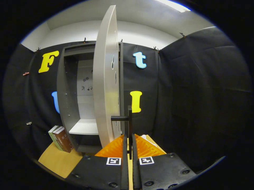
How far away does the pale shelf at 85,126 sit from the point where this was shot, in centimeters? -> 55.1 cm.
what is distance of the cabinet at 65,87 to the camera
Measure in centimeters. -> 48.9 cm.
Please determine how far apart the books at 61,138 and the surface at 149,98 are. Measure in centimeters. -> 126.9 cm.
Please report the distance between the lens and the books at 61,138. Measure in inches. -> 17.7 in.
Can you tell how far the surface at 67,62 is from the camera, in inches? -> 18.9 in.
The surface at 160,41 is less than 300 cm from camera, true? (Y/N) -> Y.
